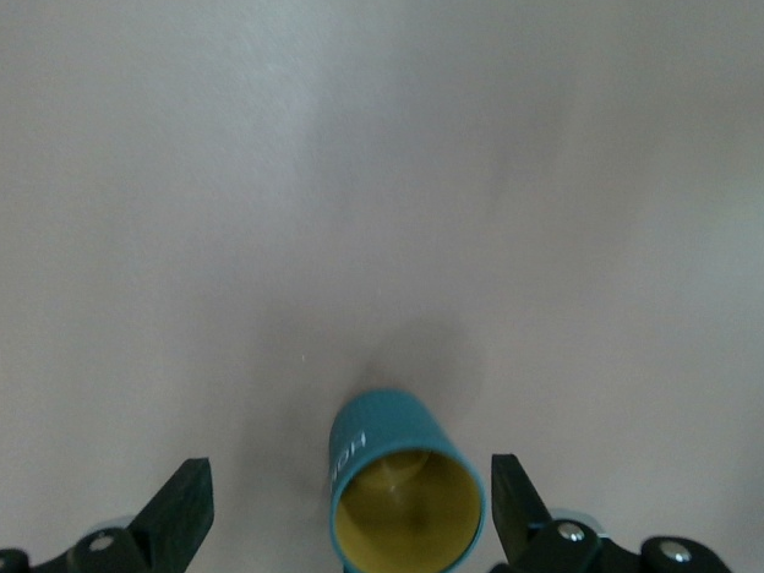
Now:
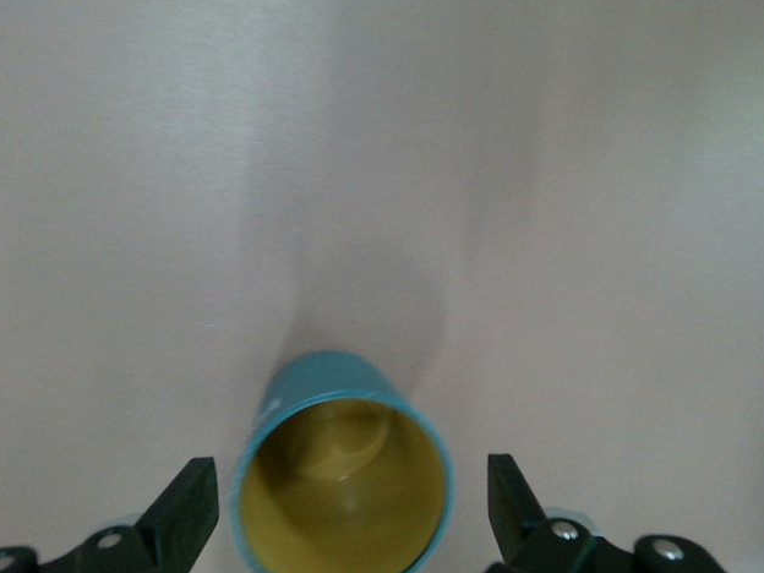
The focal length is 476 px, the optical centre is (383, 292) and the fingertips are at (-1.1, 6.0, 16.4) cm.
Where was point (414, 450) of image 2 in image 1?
[452, 476]
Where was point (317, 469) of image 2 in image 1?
[370, 481]
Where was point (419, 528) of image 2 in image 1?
[455, 540]
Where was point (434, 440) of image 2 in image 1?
[470, 472]
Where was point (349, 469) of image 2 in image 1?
[395, 482]
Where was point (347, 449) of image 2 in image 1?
[394, 467]
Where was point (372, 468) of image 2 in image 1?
[416, 484]
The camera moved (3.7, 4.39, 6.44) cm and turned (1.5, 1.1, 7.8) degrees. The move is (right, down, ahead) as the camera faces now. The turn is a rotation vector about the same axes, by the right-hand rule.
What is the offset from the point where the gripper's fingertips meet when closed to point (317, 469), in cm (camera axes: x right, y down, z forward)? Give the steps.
Same point in image 1: (370, 481)
Lens distortion: small
With the camera's turn undone = (370, 481) rotated by (-1.5, -1.1, -7.8) degrees = (388, 496)
Disparity in x = 388 - 317 = 71 px
Pixels from centre = 388 - 383 = 5 px
Depth = (focal length * move right - pixels from centre * move ahead) / disparity = (476 * 3.7 - 5 * 6.44) / 71 = (1761.2 - 32.2) / 71 = 1729 / 71 = 24.4 cm
Right of the camera = (x - centre x) * depth / focal length = (317 - 383) * 24.4 / 476 = -3.4 cm
Down from the camera = (y - centre y) * depth / focal length = (469 - 292) * 24.4 / 476 = 9.1 cm
From the fingertips = (right, down, depth) - fingertips = (-3.4, 9.1, 24.4) - (-1.1, 6.0, 16.4) = (-2.3, 3.1, 8.0) cm
Would closing now pinch that exact spot? no
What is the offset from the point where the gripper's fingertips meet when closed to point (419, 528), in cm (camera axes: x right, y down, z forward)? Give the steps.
Same point in image 1: (455, 540)
Lens distortion: small
With the camera's turn undone = (455, 540) rotated by (-1.5, -1.1, -7.8) degrees = (481, 543)
Disparity in x = 481 - 419 = 62 px
Pixels from centre = 481 - 383 = 98 px
Depth = (focal length * move right - pixels from centre * move ahead) / disparity = (476 * 3.7 - 98 * 6.44) / 62 = (1761.2 - 631.12) / 62 = 1130.08 / 62 = 18.2 cm
Right of the camera = (x - centre x) * depth / focal length = (419 - 383) * 18.2 / 476 = 1.4 cm
Down from the camera = (y - centre y) * depth / focal length = (528 - 292) * 18.2 / 476 = 9.0 cm
From the fingertips = (right, down, depth) - fingertips = (1.4, 9.0, 18.2) - (-1.1, 6.0, 16.4) = (2.5, 3.0, 1.8) cm
Would closing now pinch that exact spot? no
